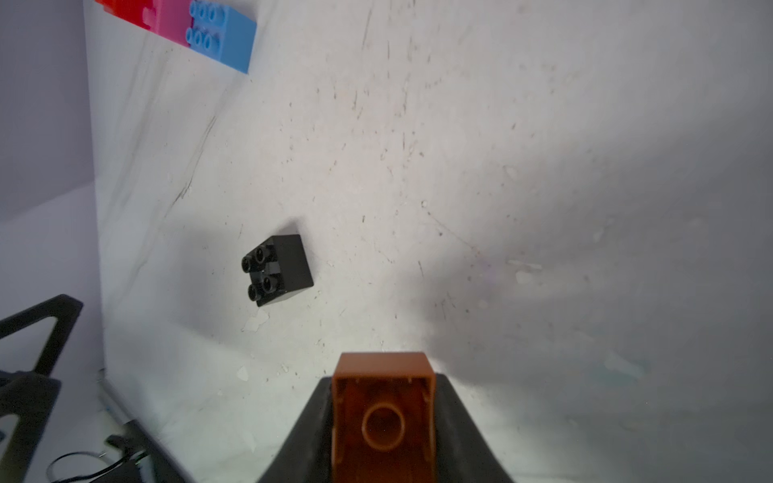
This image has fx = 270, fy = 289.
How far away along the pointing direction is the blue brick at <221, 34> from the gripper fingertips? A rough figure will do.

15 centimetres more.

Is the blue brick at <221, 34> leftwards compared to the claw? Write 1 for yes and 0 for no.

1

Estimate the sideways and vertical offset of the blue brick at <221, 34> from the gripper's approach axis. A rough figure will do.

It's 11 centimetres left and 12 centimetres up in the gripper's frame.

